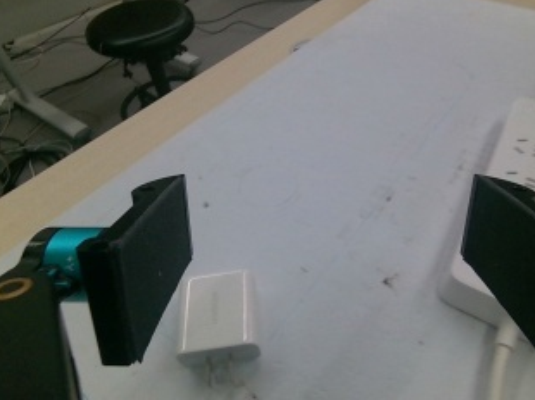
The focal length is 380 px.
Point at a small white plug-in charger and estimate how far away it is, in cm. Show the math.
Position in the image: (218, 335)
Opposite edges: (211, 275), (219, 361)
Size in the image = √((219 − 211)² + (361 − 275)²) = 86 px
Real size ≈ 5.0 cm
Depth = focal length × real size / size in the image = 380 × 5.0 / 86 = 22.1 cm
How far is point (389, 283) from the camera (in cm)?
25.5
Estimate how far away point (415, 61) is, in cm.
45.2
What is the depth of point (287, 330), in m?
0.23
